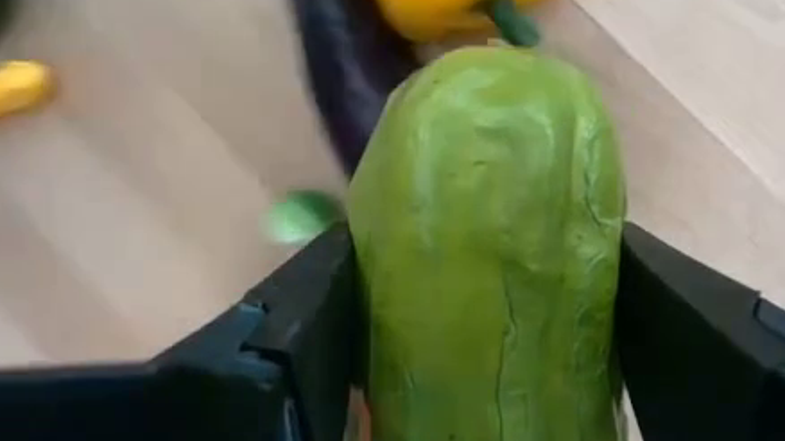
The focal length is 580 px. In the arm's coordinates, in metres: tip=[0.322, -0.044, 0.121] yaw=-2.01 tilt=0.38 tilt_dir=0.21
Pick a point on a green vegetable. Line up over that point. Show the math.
Green vegetable: at (488, 260)
Spot straight below the gripper: (486, 253)
Error right in the picture: about 0.004 m
Error up in the picture: about 0.005 m
Picture right, in the arm's axes = (cos(yaw), sin(yaw)) = (cos(-2.01), sin(-2.01)) = (-0.425, -0.905)
Picture up, in the arm's axes = (-sin(yaw), cos(yaw)) = (0.905, -0.425)
Move = error right * picture right + error up * picture up = 0.004 * (-0.425, -0.905) + 0.005 * (0.905, -0.425) = (0.003, -0.006) m
New position = tip + move = (0.322, -0.044) + (0.003, -0.006) = (0.325, -0.050) m
Distance to move = sqrt(0.003^2 + (-0.006)^2) = 0.007 m
Already lined up (within 0.02 m)? 0.007 < 0.02, so yes
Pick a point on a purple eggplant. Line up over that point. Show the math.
Purple eggplant: at (327, 18)
Spot straight below the gripper: (486, 253)
Error right in the picture: about -0.065 m
Error up in the picture: about 0.059 m
Picture right, in the arm's axes = (cos(yaw), sin(yaw)) = (cos(-2.01), sin(-2.01)) = (-0.425, -0.905)
Picture up, in the arm's axes = (-sin(yaw), cos(yaw)) = (0.905, -0.425)
Move = error right * picture right + error up * picture up = -0.065 * (-0.425, -0.905) + 0.059 * (0.905, -0.425) = (0.081, 0.034) m
New position = tip + move = (0.322, -0.044) + (0.081, 0.034) = (0.403, -0.010) m
Distance to move = sqrt(0.081^2 + 0.034^2) = 0.088 m
Already lined up (within 0.02 m)? 0.088 >= 0.02, so no
